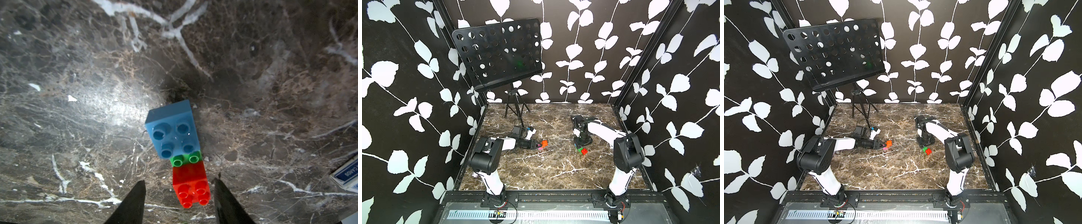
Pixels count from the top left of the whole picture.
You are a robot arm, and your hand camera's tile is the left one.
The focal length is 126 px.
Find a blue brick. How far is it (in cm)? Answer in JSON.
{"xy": [172, 130], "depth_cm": 8.4}
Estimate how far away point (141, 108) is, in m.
0.12
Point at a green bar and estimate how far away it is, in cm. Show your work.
Pixel: (186, 158)
Edges: (171, 163), (201, 155)
Span in the image = √((201 − 171)² + (163 − 155)²) = 31 px
Physical span ≈ 2.9 cm
Depth = focal length × physical span / span in the image = 126 × 2.9 / 31 = 11.8 cm
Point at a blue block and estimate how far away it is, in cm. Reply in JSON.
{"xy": [180, 147], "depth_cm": 9.0}
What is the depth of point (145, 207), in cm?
19.9
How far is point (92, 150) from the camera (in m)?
0.14
